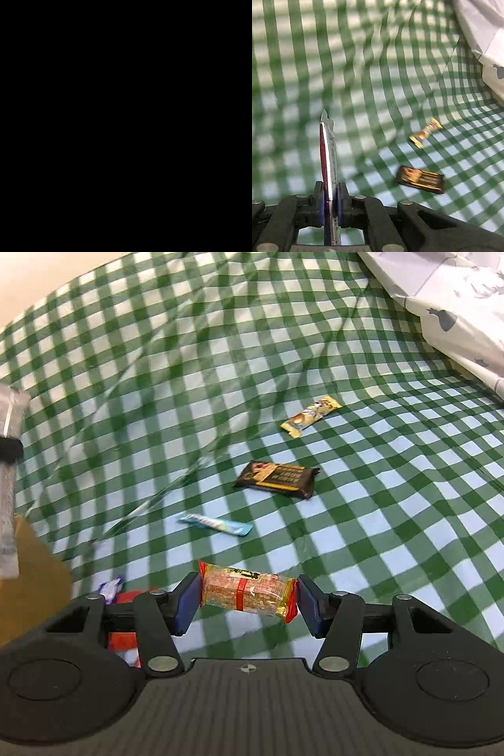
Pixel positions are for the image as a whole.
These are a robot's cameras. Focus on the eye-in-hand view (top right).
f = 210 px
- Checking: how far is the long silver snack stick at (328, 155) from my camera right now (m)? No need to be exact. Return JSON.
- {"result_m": 0.13}
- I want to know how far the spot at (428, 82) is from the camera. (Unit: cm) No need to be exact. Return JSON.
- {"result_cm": 62}
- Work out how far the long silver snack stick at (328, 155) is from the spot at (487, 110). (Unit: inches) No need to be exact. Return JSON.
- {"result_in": 30}
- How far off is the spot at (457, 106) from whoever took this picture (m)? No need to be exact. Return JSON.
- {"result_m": 0.71}
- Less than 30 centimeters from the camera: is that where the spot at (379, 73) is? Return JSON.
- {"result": false}
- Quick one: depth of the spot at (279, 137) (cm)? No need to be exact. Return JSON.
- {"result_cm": 41}
